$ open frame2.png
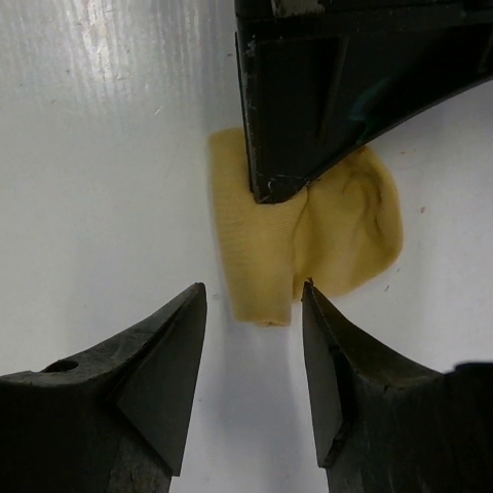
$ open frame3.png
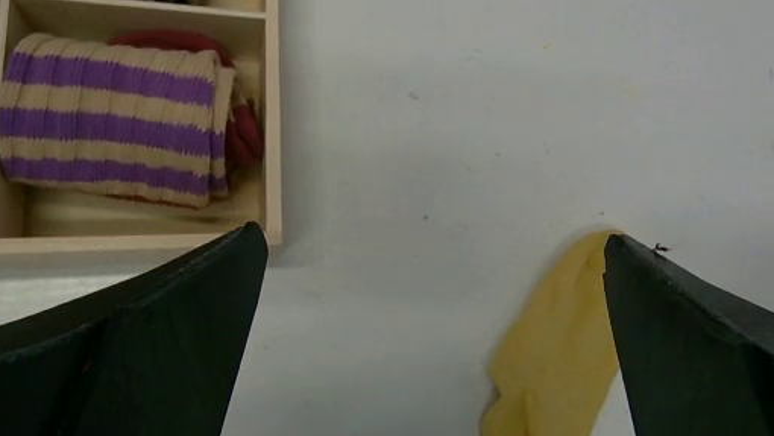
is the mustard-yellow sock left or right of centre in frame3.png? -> right
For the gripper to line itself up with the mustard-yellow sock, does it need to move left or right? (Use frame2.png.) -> right
